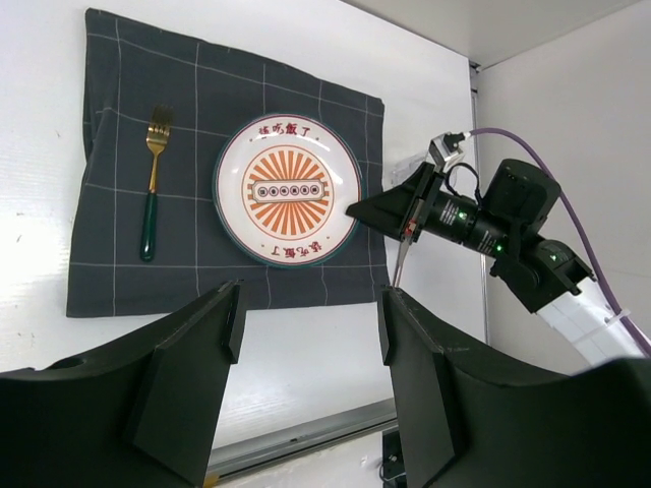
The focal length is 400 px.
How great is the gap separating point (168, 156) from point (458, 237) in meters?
0.381

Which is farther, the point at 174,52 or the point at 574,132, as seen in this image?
the point at 574,132

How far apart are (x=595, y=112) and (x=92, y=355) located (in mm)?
925

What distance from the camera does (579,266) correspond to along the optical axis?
0.451 metres

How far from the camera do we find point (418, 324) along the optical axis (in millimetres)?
101

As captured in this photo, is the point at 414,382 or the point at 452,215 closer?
the point at 414,382

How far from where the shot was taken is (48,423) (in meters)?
0.054

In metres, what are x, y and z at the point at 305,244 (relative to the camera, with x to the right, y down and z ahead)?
(-0.027, -0.004, 0.539)

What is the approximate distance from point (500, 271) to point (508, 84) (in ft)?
2.050

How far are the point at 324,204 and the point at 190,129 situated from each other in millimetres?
202

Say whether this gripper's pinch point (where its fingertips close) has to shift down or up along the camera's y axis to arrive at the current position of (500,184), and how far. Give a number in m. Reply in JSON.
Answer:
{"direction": "up", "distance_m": 0.089}

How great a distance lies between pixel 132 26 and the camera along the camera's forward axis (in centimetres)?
48.2

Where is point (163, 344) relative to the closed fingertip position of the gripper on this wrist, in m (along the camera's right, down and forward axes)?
(-0.030, 0.005, -0.061)

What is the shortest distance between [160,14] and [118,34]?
0.223ft

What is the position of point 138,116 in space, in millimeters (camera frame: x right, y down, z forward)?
(-226, -159, 481)

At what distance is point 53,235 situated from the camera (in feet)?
1.407

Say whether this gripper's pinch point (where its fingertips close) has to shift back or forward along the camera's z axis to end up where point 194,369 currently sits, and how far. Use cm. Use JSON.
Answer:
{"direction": "back", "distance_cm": 4.6}

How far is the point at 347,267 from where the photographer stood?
2.155 ft

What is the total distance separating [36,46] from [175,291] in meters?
0.309

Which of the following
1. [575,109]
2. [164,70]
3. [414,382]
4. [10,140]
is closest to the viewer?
[414,382]

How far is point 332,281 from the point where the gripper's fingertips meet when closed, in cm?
48.6

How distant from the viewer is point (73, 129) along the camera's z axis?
44.6 centimetres

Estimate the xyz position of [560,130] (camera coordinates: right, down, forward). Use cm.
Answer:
(48.1, -23.9, 80.8)

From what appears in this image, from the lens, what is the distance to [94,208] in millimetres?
446

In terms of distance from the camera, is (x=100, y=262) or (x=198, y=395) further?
(x=100, y=262)

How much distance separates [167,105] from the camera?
1.648 feet

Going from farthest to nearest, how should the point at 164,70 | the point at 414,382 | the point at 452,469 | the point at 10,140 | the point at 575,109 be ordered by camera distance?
the point at 575,109 > the point at 164,70 > the point at 10,140 > the point at 414,382 > the point at 452,469
